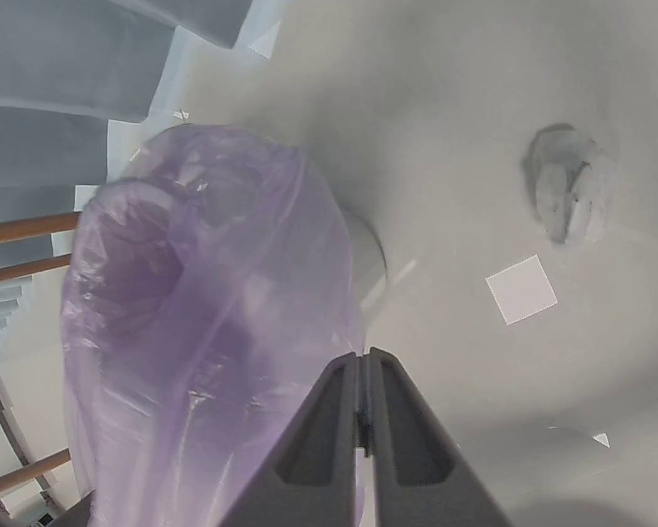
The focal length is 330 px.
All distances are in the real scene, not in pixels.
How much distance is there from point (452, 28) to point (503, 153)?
15.0 cm

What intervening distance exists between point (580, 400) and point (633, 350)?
8.4 centimetres

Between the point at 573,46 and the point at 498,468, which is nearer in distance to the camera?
the point at 573,46

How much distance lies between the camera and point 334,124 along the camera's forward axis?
36.1 centimetres

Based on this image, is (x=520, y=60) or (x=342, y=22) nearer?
(x=520, y=60)

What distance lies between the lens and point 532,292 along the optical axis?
0.31 metres

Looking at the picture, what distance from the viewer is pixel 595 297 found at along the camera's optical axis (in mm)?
281

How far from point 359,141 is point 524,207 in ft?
0.64

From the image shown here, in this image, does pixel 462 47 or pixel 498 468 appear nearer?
pixel 462 47

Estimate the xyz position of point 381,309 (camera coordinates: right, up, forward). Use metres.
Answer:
(0.062, -0.056, 0.391)

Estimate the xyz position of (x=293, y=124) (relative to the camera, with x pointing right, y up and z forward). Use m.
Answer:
(-0.047, 0.171, 0.384)

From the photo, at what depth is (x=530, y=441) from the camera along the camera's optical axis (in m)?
0.35

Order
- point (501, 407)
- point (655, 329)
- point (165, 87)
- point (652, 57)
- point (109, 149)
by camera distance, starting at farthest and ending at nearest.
point (109, 149) > point (165, 87) > point (501, 407) > point (655, 329) > point (652, 57)

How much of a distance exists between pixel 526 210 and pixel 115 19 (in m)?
0.55

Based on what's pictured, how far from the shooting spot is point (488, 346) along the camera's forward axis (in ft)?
1.13

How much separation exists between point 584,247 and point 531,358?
0.14 meters

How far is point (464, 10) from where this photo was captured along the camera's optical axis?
0.26 meters

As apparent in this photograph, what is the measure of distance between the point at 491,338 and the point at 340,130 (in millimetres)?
295

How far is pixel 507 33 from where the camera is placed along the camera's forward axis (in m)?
0.25

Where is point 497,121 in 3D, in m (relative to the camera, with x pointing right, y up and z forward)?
(0.172, 0.140, 0.283)

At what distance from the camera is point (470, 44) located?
10.73 inches

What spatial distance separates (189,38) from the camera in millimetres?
419

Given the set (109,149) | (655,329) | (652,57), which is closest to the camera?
(652,57)
